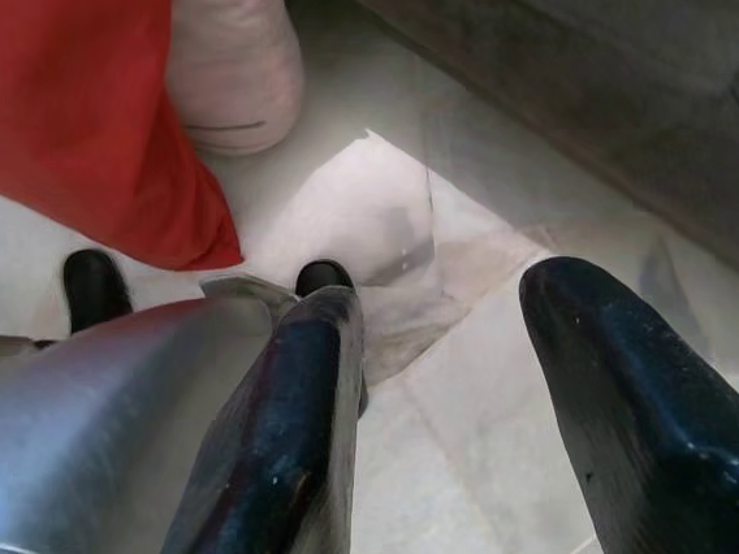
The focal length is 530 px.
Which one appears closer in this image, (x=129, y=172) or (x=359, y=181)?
(x=129, y=172)

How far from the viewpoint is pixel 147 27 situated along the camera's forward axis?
264 mm

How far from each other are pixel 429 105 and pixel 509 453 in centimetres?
43.5

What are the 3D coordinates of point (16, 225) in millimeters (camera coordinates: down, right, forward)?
(-61, -419, 626)

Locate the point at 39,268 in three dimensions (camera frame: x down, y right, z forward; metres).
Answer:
(-0.010, -0.397, 0.634)

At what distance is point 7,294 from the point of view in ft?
2.10

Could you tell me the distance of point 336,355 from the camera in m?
0.07

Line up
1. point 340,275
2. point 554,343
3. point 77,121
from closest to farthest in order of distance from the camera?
point 554,343 < point 77,121 < point 340,275

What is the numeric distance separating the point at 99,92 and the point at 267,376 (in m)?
0.27

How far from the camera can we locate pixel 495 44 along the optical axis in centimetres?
35.0

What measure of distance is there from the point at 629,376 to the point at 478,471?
0.64 metres

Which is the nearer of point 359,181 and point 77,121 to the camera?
point 77,121

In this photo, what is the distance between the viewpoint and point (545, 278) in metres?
0.09

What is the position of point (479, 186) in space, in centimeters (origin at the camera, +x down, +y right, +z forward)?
(-10.9, 13.3, 62.5)

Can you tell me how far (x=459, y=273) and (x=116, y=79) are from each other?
44.6 centimetres

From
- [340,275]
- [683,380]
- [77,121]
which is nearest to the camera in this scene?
[683,380]

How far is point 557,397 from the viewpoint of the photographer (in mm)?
90

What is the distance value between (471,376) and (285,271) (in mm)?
262

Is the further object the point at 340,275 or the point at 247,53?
the point at 340,275

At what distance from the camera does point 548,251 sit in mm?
633

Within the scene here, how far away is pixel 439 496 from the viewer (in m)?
0.65

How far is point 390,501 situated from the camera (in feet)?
2.15

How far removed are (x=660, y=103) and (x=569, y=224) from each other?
33.8 centimetres
